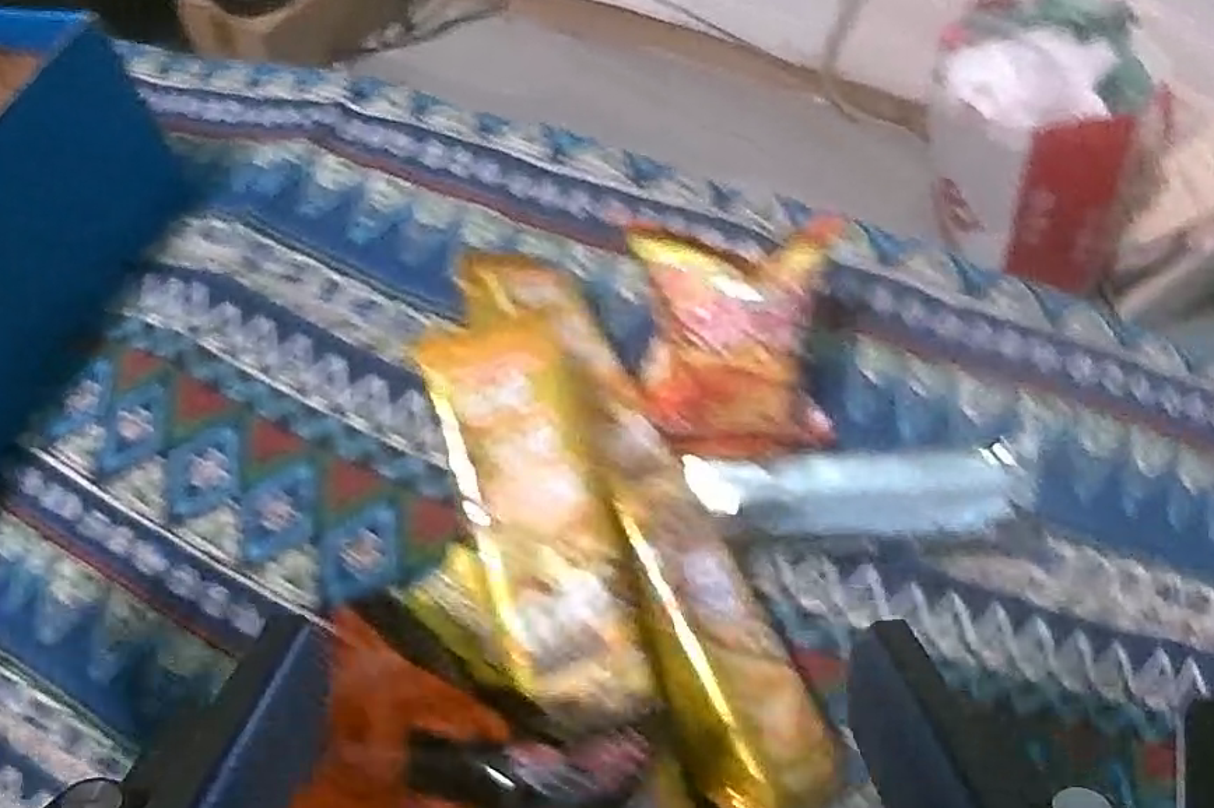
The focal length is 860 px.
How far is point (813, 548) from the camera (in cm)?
29.6
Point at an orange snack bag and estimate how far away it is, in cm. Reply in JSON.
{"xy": [720, 375], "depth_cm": 27.6}
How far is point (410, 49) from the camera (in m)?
0.96
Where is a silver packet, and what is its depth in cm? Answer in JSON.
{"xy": [930, 495], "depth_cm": 28.2}
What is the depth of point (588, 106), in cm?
89.8
